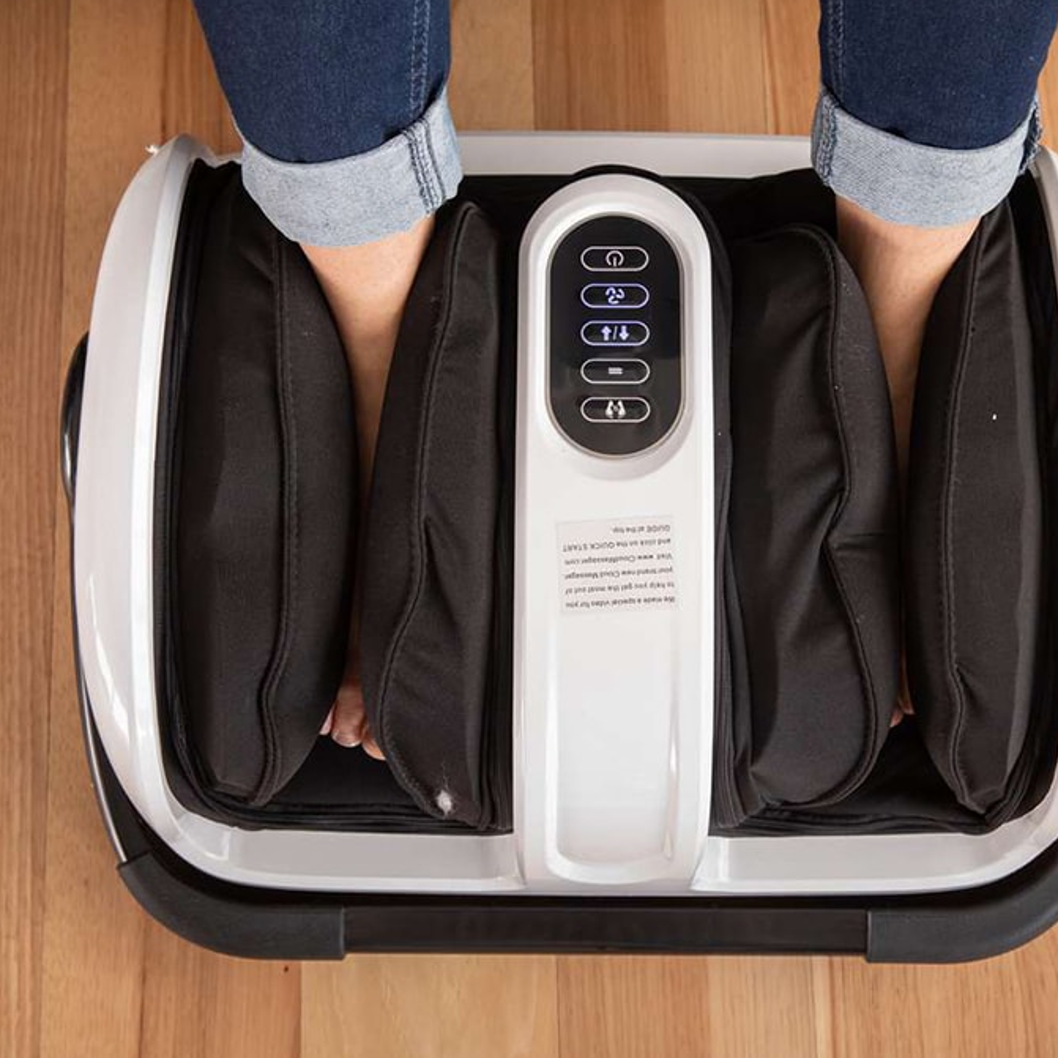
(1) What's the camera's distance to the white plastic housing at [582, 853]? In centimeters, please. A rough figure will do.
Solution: 75 centimetres
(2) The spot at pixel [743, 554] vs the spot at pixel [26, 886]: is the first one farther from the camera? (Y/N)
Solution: N
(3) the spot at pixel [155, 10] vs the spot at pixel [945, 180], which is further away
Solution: The spot at pixel [155, 10]
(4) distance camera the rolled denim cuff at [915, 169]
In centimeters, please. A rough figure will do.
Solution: 68 centimetres
